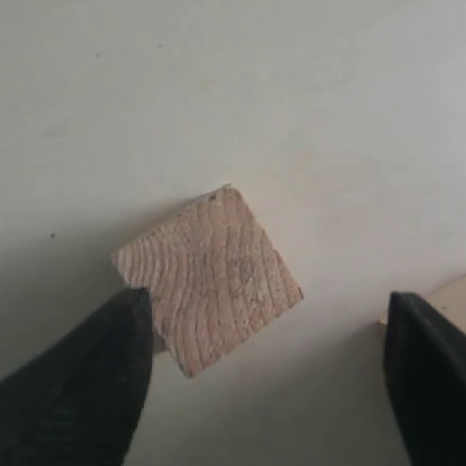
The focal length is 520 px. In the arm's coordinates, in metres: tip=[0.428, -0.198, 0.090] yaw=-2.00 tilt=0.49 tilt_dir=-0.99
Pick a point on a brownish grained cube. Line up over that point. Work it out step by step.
Brownish grained cube: at (214, 274)
Where the gripper would land: (227, 293)
Error right in the image ≈ -0.005 m
Error up in the image ≈ 0.006 m
Image right, in the arm's axes = (cos(yaw), sin(yaw)) = (cos(-2.00), sin(-2.00)) = (-0.416, -0.909)
Image up, in the arm's axes = (-sin(yaw), cos(yaw)) = (0.909, -0.416)
Move = error right * image right + error up * image up = -0.005 * (-0.416, -0.909) + 0.006 * (0.909, -0.416) = (0.008, 0.002) m
New position = tip + move = (0.428, -0.198) + (0.008, 0.002) = (0.436, -0.196) m
Distance to move = sqrt(0.008^2 + 0.002^2) = 0.008 m
Lined up before moving (within 0.02 m)? 0.008 < 0.02, so yes
